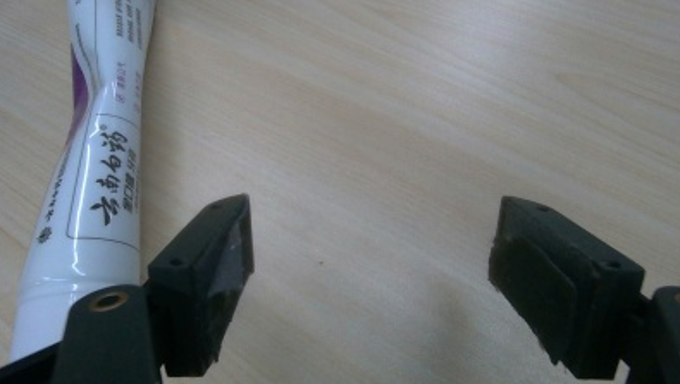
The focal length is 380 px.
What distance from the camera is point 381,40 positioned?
18.6 cm

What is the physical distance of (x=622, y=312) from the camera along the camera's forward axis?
0.210 ft

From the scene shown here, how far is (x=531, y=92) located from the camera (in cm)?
17.0

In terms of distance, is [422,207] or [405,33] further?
[405,33]

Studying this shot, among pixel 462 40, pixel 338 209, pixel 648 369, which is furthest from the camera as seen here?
pixel 462 40

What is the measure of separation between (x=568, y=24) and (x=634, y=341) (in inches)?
7.23

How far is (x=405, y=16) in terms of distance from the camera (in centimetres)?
19.6

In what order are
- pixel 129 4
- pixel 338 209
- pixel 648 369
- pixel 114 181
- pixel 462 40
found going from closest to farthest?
pixel 648 369 < pixel 114 181 < pixel 338 209 < pixel 129 4 < pixel 462 40

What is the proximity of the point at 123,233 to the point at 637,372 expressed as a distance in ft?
0.415

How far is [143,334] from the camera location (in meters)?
0.055

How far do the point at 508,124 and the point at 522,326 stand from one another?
83mm

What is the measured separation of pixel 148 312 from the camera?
61 millimetres

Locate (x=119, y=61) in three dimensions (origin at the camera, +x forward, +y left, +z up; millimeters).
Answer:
(140, 83, 49)

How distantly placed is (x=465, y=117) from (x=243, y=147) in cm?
9.6

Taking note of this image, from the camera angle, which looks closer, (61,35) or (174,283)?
(174,283)

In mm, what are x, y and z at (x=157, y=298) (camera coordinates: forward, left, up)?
(65, 32, -19)

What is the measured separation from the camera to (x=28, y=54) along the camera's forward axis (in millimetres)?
183

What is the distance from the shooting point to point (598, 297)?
63mm

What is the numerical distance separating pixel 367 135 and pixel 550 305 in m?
0.101

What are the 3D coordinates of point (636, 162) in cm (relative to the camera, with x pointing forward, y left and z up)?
(15.1, -12.0, 1.2)

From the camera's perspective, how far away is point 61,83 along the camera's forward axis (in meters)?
0.173

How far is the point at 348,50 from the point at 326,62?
0.014 meters

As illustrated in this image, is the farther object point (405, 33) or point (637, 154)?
point (405, 33)
